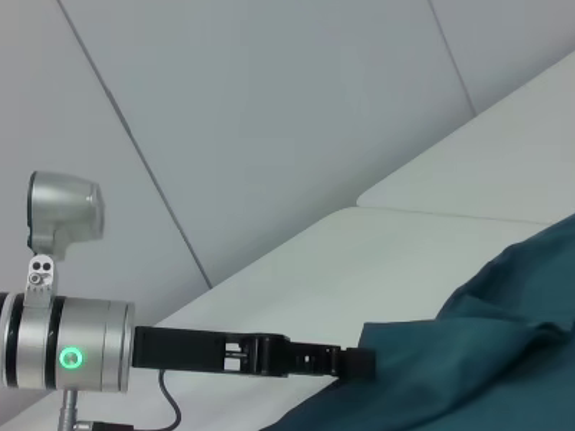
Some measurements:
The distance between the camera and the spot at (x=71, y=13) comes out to eight hundred fifty-one millimetres.
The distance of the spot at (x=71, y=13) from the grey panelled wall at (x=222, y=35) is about one hundred fifty-nine millimetres.
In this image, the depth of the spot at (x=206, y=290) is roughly nine hundred forty-six millimetres.
